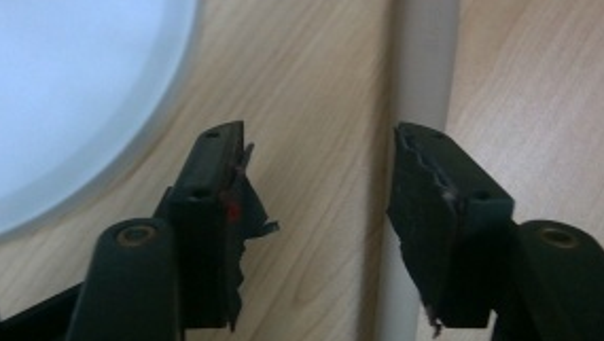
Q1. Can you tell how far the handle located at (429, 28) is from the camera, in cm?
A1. 16.9 centimetres.

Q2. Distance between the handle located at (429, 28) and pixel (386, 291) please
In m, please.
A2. 0.096 metres.

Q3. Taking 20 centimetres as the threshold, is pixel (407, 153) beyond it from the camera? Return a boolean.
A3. False

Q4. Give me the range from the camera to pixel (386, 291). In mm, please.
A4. 162 millimetres.

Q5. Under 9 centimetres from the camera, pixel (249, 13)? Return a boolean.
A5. False

